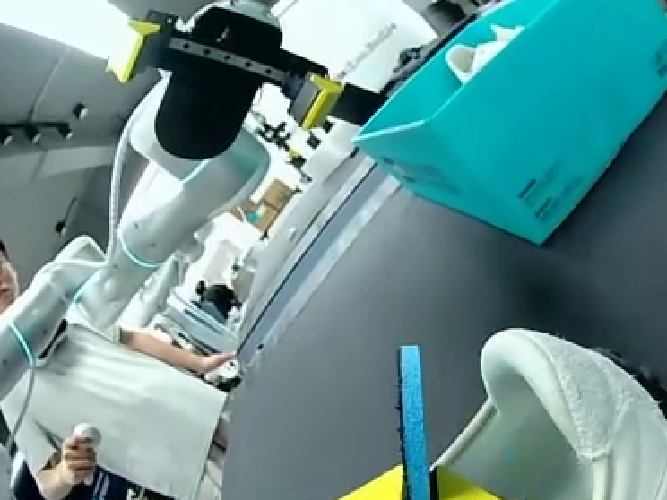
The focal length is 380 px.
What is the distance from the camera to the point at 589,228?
23.9 centimetres

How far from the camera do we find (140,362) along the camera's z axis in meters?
0.90

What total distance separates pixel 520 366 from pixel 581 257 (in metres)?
0.19

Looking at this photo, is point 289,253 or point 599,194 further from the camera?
point 289,253

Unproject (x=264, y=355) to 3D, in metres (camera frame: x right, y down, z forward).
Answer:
(-0.171, 0.243, 0.866)

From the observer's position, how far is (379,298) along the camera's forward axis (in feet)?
1.59

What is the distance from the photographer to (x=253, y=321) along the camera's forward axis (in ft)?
4.20

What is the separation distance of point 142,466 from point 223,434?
25.4cm

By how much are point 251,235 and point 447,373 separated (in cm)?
451.3

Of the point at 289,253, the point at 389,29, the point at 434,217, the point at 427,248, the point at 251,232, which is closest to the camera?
the point at 427,248

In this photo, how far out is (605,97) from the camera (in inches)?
9.51

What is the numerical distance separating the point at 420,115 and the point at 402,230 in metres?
0.20

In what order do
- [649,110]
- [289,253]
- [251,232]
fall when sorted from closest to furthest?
[649,110], [289,253], [251,232]

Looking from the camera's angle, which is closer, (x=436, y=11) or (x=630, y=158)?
(x=630, y=158)

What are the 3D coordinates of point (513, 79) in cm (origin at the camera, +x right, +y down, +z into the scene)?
(12.0, -13.1, 23.3)

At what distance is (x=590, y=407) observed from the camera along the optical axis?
70mm

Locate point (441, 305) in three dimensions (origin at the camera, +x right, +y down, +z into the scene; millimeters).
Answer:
(105, 53, 351)

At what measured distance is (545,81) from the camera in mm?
235

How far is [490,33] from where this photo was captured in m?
0.50

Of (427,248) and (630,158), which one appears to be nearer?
(630,158)

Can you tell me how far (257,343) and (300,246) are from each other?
1.184 feet

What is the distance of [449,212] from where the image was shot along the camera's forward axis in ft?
1.53

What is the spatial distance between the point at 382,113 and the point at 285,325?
19.90 inches
